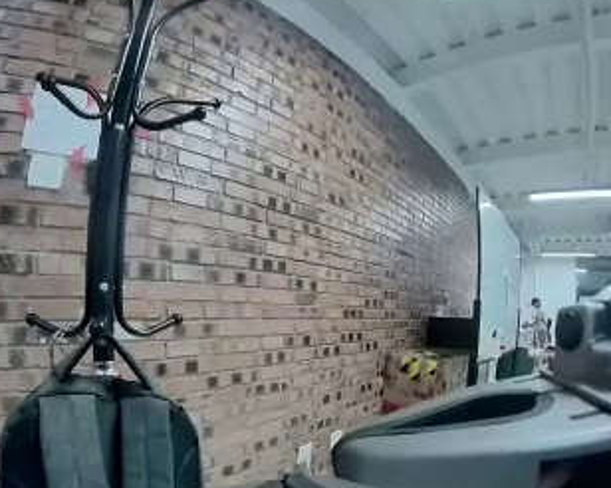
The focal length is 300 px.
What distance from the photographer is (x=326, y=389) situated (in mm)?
1257

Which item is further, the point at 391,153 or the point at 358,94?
the point at 391,153

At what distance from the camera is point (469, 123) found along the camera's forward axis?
2.821 metres

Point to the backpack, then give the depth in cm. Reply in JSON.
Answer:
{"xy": [98, 453], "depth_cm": 22.2}

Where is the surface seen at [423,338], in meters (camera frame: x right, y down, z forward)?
(0.877, 0.651, 2.048)

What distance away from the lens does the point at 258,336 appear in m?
1.034

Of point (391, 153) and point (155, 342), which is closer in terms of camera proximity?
point (155, 342)

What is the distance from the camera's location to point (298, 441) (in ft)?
3.577

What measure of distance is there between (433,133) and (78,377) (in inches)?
112.59

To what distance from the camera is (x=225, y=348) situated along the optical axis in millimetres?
928

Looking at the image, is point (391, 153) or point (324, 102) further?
point (391, 153)

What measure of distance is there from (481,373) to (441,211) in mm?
1521

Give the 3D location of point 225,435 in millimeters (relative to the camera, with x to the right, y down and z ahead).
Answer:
(-278, 649, 858)

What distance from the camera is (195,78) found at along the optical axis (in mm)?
993

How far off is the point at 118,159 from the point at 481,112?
122.07 inches

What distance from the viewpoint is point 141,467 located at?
252mm

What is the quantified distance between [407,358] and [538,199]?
322.7 cm

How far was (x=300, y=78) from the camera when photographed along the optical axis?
4.540ft
